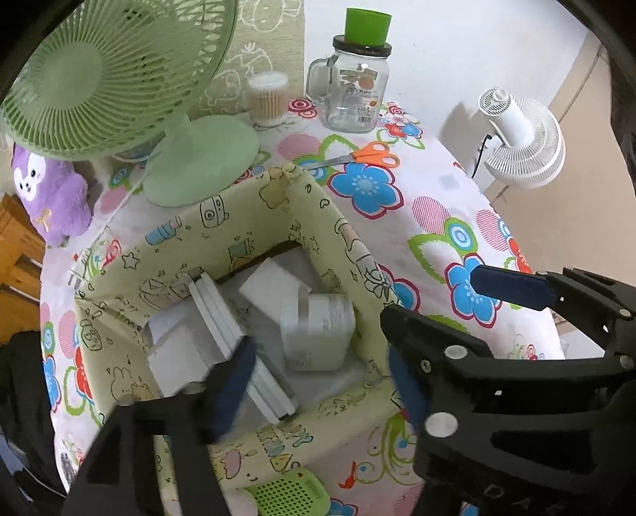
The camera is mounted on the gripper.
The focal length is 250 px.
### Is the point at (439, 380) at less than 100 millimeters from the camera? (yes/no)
Yes.

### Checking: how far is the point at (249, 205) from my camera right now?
Somewhere near 14.9 centimeters.

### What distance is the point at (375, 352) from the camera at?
Close to 15.6 centimeters.

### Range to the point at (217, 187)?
It's roughly 25.4 centimeters from the lens.

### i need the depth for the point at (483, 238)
Maybe 25.5 centimeters.

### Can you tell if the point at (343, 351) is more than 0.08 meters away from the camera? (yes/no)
Yes.

